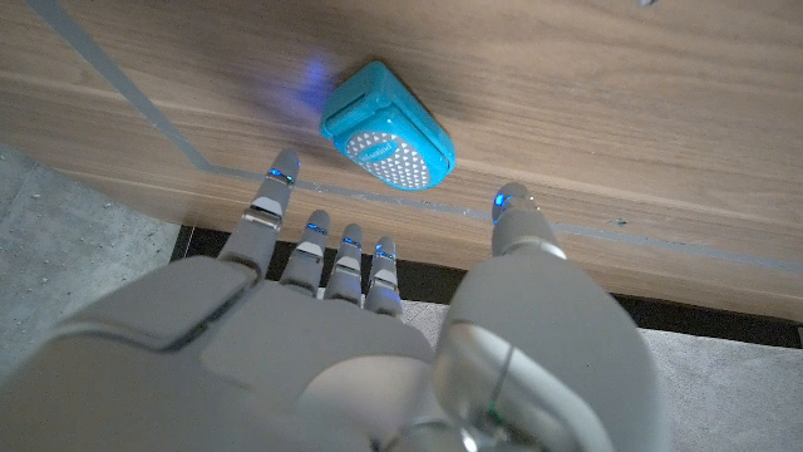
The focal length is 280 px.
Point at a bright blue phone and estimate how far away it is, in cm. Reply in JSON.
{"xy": [385, 123], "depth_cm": 14.2}
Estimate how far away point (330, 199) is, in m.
0.315
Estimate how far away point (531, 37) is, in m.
0.124
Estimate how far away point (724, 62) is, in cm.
12.2
